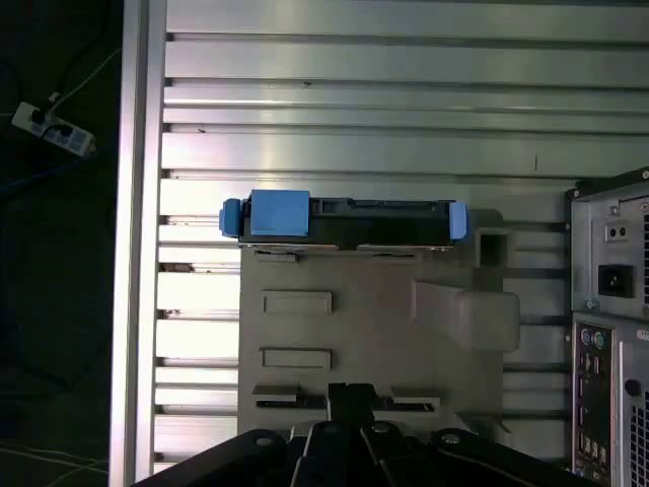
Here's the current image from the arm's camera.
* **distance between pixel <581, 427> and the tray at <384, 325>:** 0.177 m.
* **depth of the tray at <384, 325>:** 0.329 m.
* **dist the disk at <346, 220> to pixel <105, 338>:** 1.190 m.
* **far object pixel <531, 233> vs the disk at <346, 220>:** Pixel <531, 233>.
